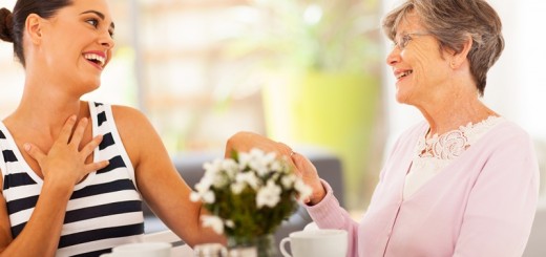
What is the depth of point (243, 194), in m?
1.81
